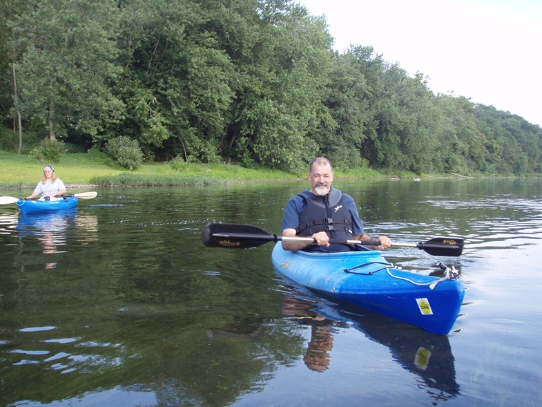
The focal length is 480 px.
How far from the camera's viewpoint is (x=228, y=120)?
3462 centimetres

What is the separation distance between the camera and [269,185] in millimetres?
27953

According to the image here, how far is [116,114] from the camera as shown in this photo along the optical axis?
96.9ft

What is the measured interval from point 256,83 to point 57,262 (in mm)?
28870

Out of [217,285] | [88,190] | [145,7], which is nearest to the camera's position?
[217,285]

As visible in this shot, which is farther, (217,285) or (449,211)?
(449,211)

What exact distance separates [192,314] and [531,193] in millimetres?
27142

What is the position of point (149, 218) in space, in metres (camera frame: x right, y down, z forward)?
(-2.98, 0.36, 11.80)

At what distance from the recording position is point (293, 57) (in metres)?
36.6

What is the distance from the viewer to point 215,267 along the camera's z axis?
6.72 meters

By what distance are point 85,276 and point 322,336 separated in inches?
131

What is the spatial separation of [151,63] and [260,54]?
7910 millimetres

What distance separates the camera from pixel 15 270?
624 centimetres

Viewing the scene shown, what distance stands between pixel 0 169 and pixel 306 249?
22355 millimetres

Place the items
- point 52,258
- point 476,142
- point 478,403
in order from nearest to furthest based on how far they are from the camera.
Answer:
point 478,403 < point 52,258 < point 476,142

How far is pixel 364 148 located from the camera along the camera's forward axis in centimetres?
5122

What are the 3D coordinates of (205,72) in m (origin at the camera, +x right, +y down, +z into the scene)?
(-4.12, -8.19, 30.19)

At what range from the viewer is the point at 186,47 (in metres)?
30.7

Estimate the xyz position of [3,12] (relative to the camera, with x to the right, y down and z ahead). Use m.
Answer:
(-17.82, -12.67, 32.00)

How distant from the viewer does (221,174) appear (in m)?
31.6

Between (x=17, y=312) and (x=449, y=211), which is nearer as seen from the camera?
(x=17, y=312)

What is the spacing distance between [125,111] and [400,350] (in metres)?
29.4

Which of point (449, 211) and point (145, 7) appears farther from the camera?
point (145, 7)
